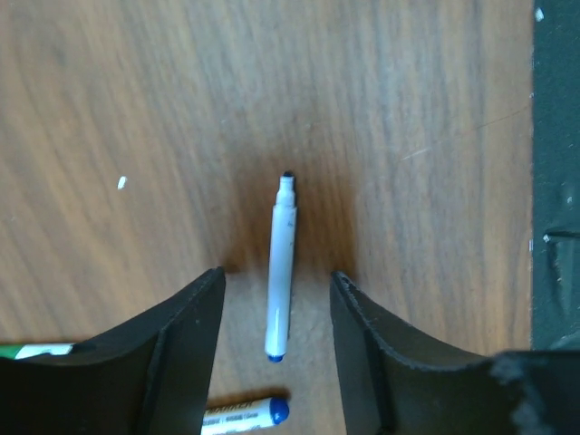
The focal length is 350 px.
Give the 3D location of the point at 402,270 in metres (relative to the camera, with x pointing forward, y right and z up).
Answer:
(0.147, 0.045, -0.021)

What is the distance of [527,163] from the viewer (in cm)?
13.1

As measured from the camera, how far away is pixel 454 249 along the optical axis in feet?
0.469

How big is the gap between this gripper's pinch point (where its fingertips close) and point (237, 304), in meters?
0.025

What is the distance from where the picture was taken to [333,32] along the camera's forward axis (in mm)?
124

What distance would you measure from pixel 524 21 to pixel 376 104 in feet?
0.180

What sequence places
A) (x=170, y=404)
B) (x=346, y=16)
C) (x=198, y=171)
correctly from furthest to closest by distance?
(x=198, y=171)
(x=346, y=16)
(x=170, y=404)

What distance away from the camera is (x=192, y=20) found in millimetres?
126

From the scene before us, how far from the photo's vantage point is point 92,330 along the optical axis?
0.558 feet

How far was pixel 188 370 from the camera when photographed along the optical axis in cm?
9.6

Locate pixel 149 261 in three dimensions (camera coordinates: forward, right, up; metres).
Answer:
(0.156, -0.065, -0.018)

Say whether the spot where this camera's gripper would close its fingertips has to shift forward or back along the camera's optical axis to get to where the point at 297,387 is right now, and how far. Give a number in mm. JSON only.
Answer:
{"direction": "forward", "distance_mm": 21}

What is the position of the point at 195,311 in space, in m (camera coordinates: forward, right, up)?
(0.102, -0.029, -0.026)

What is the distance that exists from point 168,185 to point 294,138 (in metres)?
0.056

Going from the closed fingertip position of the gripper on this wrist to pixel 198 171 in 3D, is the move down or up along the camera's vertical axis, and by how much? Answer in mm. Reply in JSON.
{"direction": "up", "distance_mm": 44}

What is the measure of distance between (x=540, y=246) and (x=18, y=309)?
0.809 ft

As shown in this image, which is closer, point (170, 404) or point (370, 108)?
point (170, 404)

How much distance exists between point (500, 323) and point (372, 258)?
0.064 m

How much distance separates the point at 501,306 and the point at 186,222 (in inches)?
5.45

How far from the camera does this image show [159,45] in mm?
130

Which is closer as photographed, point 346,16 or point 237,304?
point 346,16

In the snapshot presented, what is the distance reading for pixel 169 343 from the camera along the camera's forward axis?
0.265ft

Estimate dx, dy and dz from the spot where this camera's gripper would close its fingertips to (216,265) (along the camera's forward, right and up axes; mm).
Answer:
(6, -27, 5)

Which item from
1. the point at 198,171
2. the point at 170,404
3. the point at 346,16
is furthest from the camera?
the point at 198,171

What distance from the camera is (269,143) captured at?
0.450 ft

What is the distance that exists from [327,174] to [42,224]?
0.128 meters

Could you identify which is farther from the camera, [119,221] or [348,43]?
[119,221]
